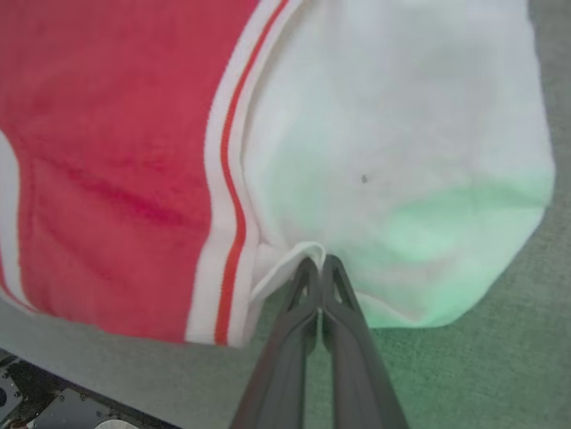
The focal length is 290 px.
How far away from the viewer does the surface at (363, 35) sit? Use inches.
Somewhere near 3.7 in.
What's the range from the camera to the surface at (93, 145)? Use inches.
Close to 4.8 in.
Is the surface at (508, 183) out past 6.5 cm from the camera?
Yes
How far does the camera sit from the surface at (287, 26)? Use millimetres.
98 mm from the camera.
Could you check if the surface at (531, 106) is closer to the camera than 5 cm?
No
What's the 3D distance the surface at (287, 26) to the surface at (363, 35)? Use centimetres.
Roughly 2.6 cm.
